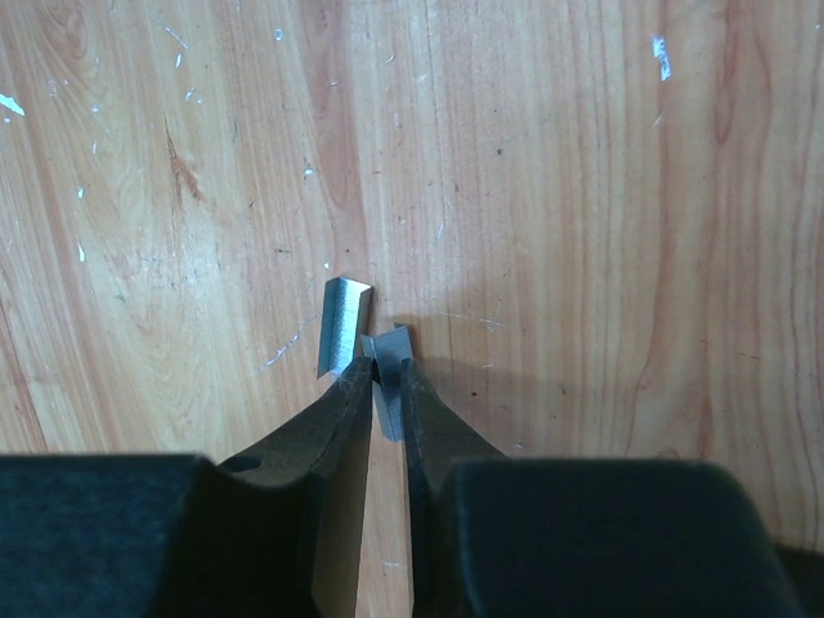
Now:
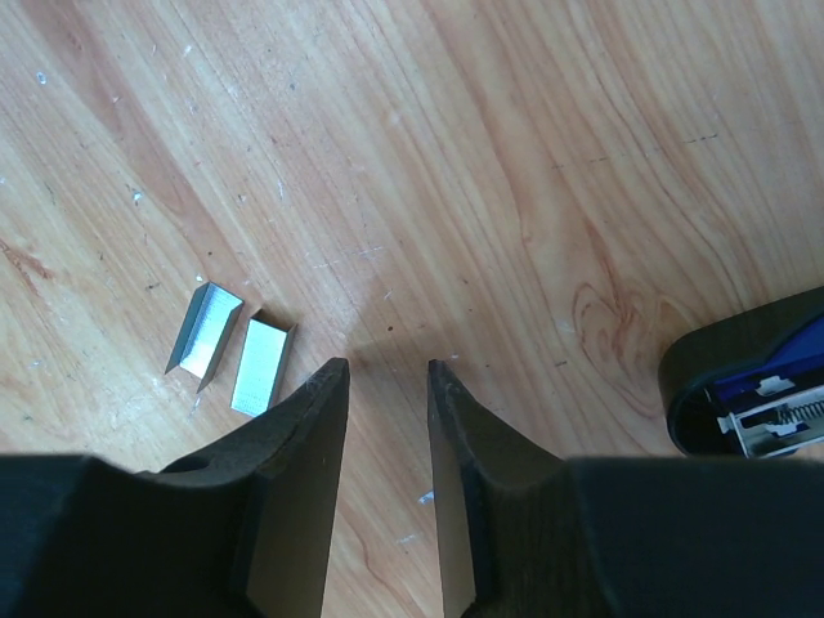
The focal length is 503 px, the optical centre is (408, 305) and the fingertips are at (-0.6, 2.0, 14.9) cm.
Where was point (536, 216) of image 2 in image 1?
[661, 372]
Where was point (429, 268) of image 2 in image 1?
[537, 364]
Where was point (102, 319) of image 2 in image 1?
[224, 255]
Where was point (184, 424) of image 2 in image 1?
[250, 373]
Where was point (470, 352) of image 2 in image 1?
[535, 449]
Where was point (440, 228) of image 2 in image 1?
[567, 337]
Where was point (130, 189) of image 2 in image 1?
[306, 163]
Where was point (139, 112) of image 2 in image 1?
[349, 104]
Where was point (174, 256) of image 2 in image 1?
[314, 237]
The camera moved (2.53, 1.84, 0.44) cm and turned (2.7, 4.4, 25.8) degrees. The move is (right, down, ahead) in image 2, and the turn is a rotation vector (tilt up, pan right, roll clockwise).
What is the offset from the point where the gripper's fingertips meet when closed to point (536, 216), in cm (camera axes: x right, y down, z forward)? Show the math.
In image 1: (661, 372)
Lens distortion: small
Corrected for the turn = (661, 372) rotated by (-2.7, -4.4, -25.8) degrees = (625, 288)
Shift in x = 625 - 536 = 89 px
Pixels from centre = 625 - 408 = 217 px
Depth = (focal length * move right - pixels from centre * move ahead) / shift = (503 * 2.53 - 217 * 0.44) / 89 = (1272.59 - 95.48) / 89 = 1177.11 / 89 = 13.2 cm
Right of the camera = (x - centre x) * depth / focal length = (536 - 408) * 13.2 / 503 = 3.4 cm
Down from the camera = (y - centre y) * depth / focal length = (216 - 305) * 13.2 / 503 = -2.3 cm
Offset = (right, down, depth) - fingertips = (3.4, -2.3, 13.2) - (-0.6, 2.0, 14.9) = (4.0, -4.3, -1.7) cm
If I closed now, would that point be between the fingertips? no
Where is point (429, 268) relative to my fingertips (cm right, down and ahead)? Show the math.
In image 1: (537, 364)
Lens distortion: small
Corrected for the turn = (537, 364) rotated by (-2.7, -4.4, -25.8) degrees = (516, 333)
Shift in x = 516 - 429 = 87 px
Pixels from centre = 516 - 408 = 108 px
Depth = (focal length * move right - pixels from centre * move ahead) / shift = (503 * 2.53 - 108 * 0.44) / 87 = (1272.59 - 47.52) / 87 = 1225.07 / 87 = 14.1 cm
Right of the camera = (x - centre x) * depth / focal length = (429 - 408) * 14.1 / 503 = 0.6 cm
Down from the camera = (y - centre y) * depth / focal length = (268 - 305) * 14.1 / 503 = -1.0 cm
Offset = (right, down, depth) - fingertips = (0.6, -1.0, 14.1) - (-0.6, 2.0, 14.9) = (1.2, -3.0, -0.8) cm
If I closed now, would that point be between the fingertips? no
